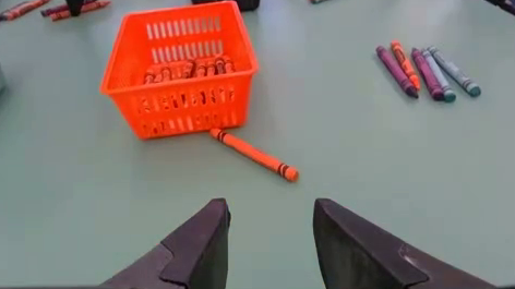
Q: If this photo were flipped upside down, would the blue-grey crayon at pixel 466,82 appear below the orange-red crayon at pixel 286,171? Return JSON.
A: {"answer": "yes"}
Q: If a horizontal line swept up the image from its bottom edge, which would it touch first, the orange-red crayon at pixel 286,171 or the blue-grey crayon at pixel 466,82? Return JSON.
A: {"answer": "the orange-red crayon"}
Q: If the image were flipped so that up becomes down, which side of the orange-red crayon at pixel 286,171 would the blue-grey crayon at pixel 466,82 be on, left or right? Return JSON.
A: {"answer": "right"}
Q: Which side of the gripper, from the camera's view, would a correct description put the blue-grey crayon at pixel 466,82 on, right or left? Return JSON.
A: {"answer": "right"}
